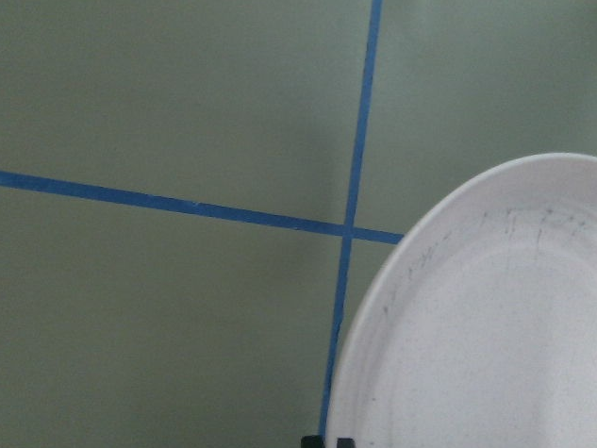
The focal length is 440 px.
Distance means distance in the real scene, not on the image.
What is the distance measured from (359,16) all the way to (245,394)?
0.364 meters

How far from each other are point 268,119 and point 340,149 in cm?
7.4

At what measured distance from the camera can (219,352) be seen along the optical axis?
363mm

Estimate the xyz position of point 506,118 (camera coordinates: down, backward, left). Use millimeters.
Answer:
(-116, -482, -228)

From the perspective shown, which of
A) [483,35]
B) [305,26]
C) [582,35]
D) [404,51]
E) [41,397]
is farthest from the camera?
[582,35]

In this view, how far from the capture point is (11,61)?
322 millimetres

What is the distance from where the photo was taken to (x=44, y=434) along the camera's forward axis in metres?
0.317

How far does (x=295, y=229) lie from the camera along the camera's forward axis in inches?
15.41

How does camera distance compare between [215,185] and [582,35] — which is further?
[582,35]

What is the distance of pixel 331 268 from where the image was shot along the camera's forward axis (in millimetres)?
402

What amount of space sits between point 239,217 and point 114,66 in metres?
0.154

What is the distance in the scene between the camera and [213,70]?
14.70 inches

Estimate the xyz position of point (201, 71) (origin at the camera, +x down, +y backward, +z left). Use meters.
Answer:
(-0.129, -0.370, 0.082)

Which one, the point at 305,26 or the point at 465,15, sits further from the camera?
the point at 465,15

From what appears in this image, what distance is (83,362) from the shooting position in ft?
1.077

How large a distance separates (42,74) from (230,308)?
0.760ft

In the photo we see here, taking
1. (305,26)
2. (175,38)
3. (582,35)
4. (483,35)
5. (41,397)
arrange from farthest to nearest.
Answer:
(582,35), (483,35), (305,26), (175,38), (41,397)

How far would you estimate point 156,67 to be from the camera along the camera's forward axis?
35.8 centimetres

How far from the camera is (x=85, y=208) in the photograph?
33.4 centimetres

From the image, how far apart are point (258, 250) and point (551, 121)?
0.373m

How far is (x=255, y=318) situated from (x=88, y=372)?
133 mm

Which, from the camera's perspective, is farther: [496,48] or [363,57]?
[496,48]

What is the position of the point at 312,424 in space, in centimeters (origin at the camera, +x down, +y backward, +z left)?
(17.7, -38.5, -1.2)
